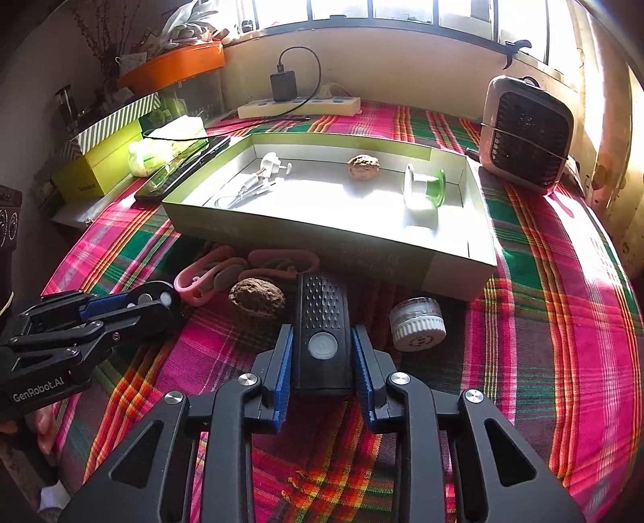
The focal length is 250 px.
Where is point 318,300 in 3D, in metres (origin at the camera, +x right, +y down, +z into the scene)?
(-0.001, 0.015, 0.120)

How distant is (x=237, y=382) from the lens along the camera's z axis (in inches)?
2.98

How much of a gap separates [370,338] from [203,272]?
0.369 ft

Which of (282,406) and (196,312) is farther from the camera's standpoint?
(196,312)

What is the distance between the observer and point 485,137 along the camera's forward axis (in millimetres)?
215

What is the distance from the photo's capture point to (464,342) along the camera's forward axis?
12.1 centimetres

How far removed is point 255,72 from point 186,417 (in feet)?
2.277

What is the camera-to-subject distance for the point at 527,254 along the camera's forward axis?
156 mm

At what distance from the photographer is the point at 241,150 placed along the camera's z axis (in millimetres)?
249

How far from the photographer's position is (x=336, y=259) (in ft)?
0.479

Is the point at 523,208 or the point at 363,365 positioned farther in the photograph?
the point at 523,208

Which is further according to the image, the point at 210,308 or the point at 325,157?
the point at 325,157

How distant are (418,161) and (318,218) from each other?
0.398 ft

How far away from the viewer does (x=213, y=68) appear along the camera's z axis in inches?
15.84

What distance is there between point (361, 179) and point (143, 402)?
0.828 ft

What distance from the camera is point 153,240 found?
20.1 centimetres

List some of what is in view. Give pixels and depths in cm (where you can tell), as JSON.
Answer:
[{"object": "power strip", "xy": [329, 107], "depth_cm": 38.5}, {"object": "small white jar", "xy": [416, 324], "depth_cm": 10.6}, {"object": "yellow-green box", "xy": [96, 169]}, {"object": "small fan heater", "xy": [523, 133]}, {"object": "walnut", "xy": [363, 166], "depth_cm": 20.6}, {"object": "grey open box", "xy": [330, 237], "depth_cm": 13.5}]

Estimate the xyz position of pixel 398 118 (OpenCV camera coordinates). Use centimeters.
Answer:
(14.5, -28.3, 38.2)
